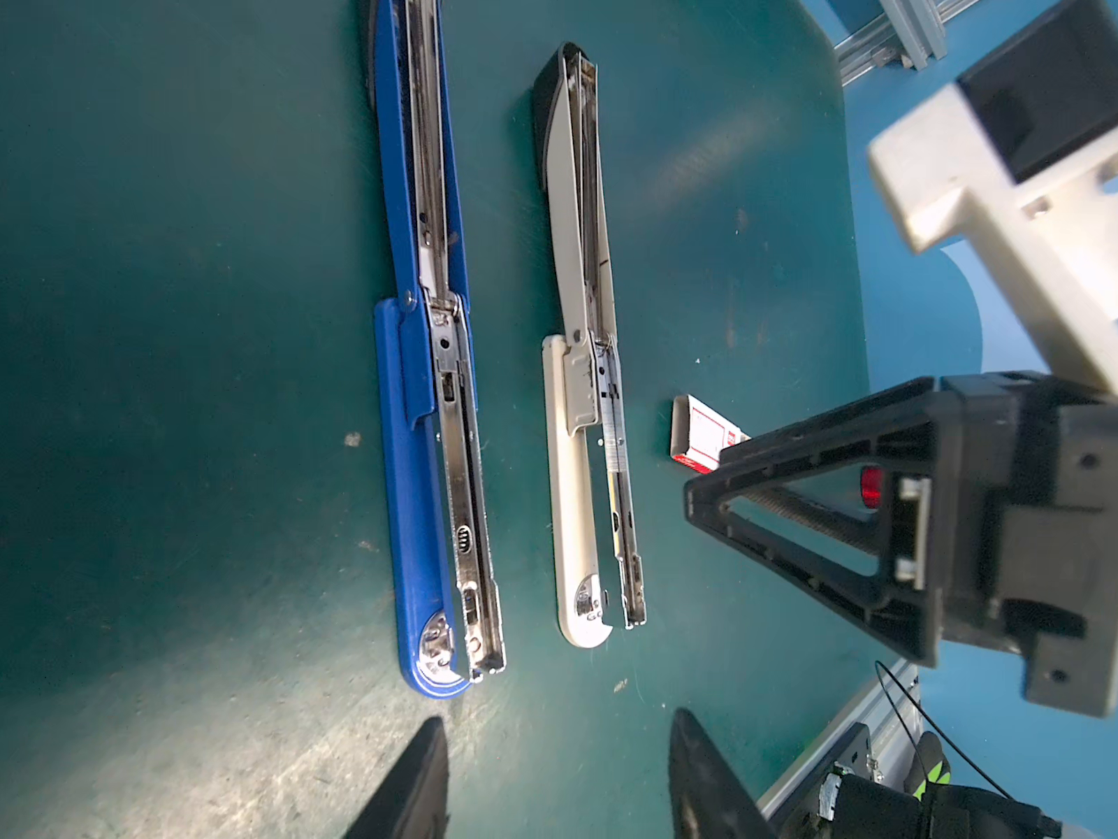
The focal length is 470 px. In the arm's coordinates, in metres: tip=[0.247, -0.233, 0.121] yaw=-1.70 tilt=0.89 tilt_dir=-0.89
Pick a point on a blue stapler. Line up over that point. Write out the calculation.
Blue stapler: pixel (448, 610)
Spot straight below the gripper: (362, 638)
Offset right in the picture ~ 0.023 m
Offset up in the picture ~ 0.010 m
Picture right, in the arm's axes = (cos(yaw), sin(yaw)) = (cos(-1.70), sin(-1.70)) = (-0.129, -0.992)
Picture up, in the arm's axes = (-sin(yaw), cos(yaw)) = (0.992, -0.129)
Move = offset right * picture right + offset up * picture up = 0.023 * (-0.129, -0.992) + 0.010 * (0.992, -0.129) = (0.007, -0.024) m
Goal = tip + move = (0.247, -0.233) + (0.007, -0.024) = (0.254, -0.257) m
Distance to move = sqrt(0.007**2 + (-0.024)**2) = 0.025 m
Lined up before the move (within 0.02 m)? 0.025 >= 0.02, so no
